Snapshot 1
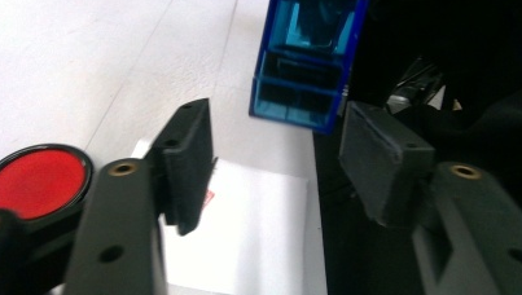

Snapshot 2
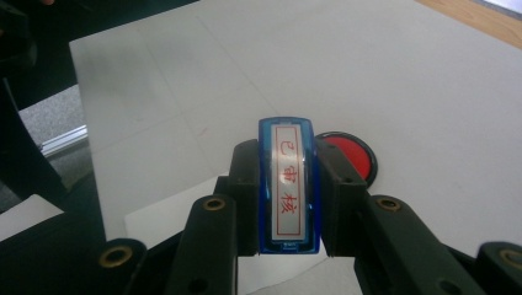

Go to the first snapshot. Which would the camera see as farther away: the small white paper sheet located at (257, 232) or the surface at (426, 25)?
The surface at (426, 25) is more distant.

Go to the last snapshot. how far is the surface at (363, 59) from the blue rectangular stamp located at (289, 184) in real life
I get 30.8 centimeters.

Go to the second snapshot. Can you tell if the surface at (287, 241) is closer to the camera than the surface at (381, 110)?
yes

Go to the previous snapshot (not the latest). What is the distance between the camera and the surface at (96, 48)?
It's roughly 31.2 centimeters from the lens.

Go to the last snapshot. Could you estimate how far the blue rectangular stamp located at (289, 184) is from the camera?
That's 8.4 centimeters.

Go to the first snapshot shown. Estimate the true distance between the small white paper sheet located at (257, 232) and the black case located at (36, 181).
Looks like 16.0 centimeters.

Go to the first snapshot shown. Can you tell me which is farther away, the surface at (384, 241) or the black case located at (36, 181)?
Farther: the surface at (384, 241)

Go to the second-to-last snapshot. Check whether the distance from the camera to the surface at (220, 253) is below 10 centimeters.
no

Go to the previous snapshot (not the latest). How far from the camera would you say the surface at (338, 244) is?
It's 22.8 centimeters away.

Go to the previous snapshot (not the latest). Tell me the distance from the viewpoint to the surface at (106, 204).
Estimated at 6.4 centimeters.

